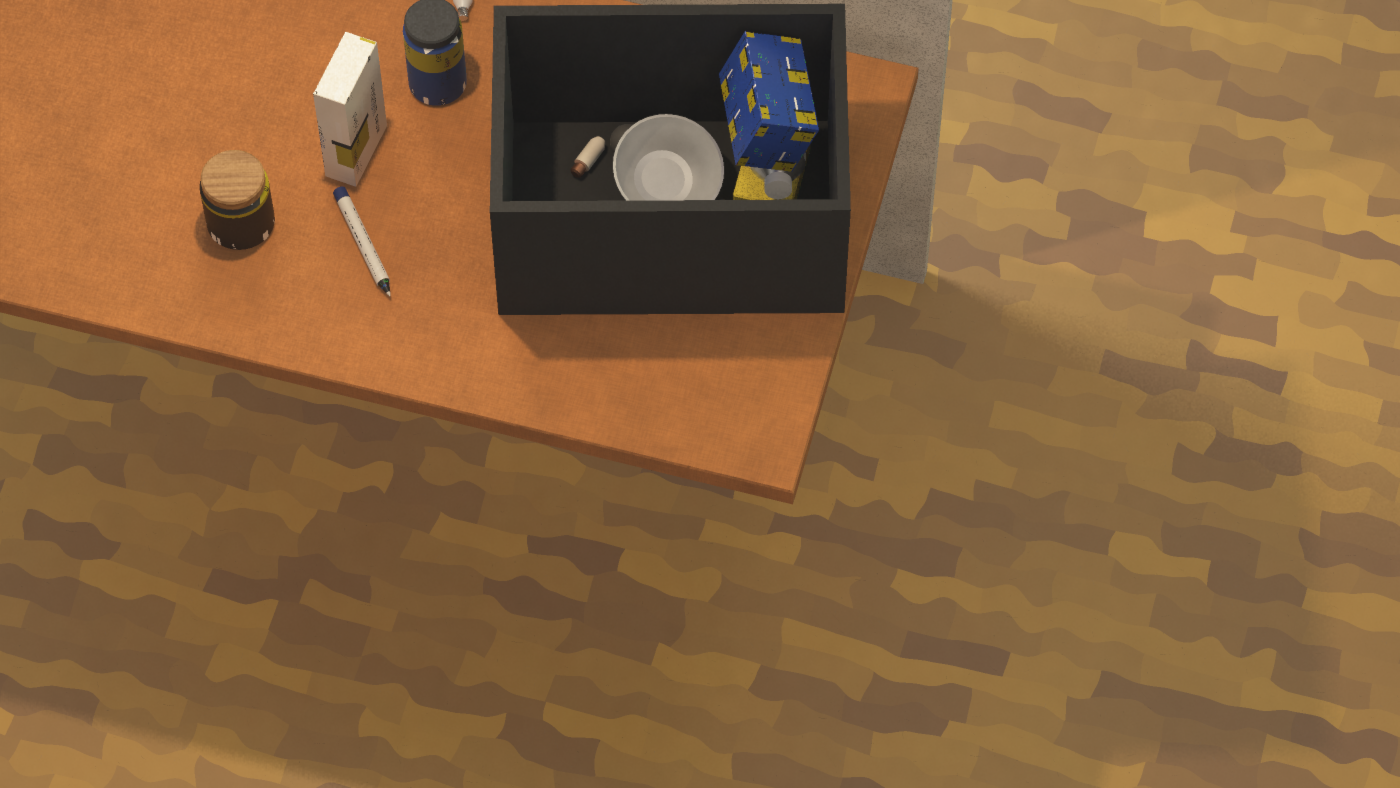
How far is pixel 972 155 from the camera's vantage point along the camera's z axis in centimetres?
554.5

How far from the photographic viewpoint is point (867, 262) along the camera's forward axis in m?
5.443

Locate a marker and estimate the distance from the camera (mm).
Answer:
(362, 239), 4676 mm

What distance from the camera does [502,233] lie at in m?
4.494

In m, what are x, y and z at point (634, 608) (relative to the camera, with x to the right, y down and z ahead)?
(-0.081, 0.265, 5.232)

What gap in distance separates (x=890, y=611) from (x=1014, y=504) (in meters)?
0.217

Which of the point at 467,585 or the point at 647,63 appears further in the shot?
the point at 467,585

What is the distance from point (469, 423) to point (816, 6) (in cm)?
58.9

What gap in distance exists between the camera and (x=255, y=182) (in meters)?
4.612

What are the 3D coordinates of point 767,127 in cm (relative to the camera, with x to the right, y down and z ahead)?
(7.2, -28.5, 452.1)

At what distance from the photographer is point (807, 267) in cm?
456.1

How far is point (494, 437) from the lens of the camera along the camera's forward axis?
5.346 m

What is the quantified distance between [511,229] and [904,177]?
34.75 inches

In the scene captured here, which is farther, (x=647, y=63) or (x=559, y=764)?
(x=559, y=764)

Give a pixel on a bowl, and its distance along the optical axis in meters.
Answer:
(668, 161), 4.720 meters

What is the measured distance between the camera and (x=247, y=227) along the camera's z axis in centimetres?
464.3

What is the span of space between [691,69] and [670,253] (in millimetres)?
249

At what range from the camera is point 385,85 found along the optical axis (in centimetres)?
479.0
